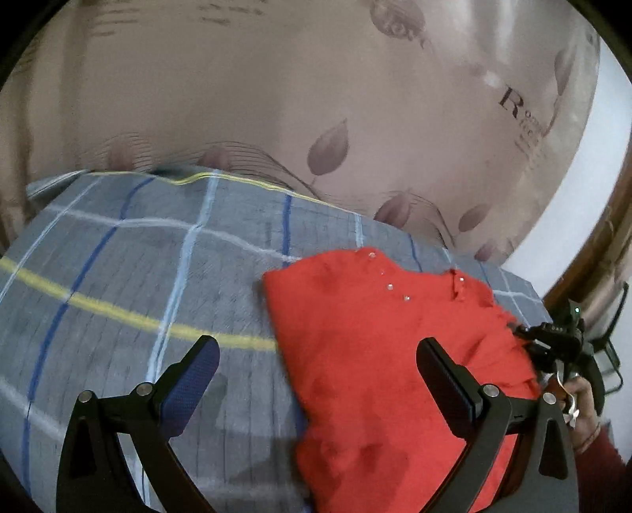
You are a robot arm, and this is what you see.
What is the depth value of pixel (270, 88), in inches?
approx. 9.0 inches

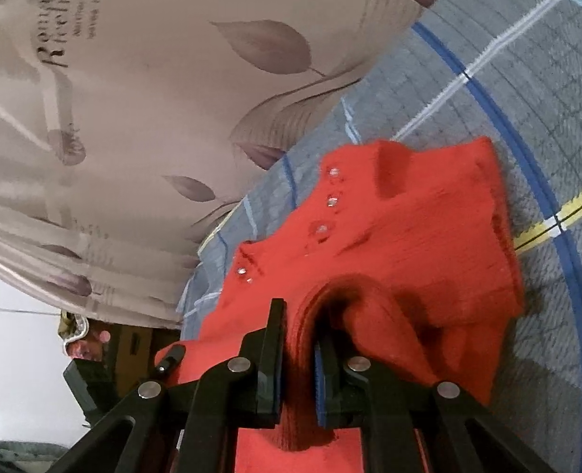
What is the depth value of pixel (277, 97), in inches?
approx. 10.6 inches

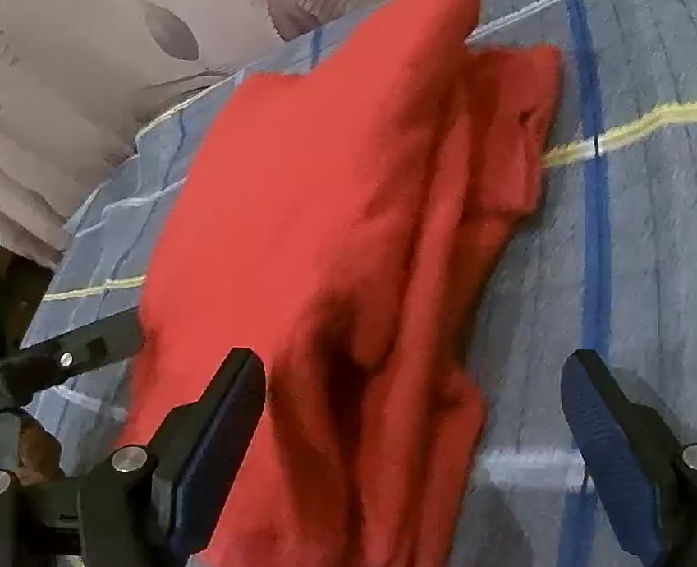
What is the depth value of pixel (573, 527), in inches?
approx. 4.0 inches

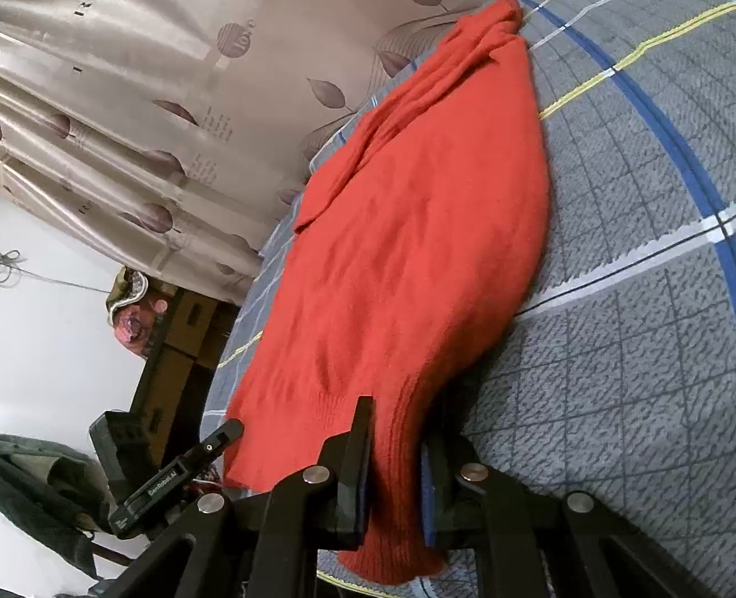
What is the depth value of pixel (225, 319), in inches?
approx. 49.8 inches

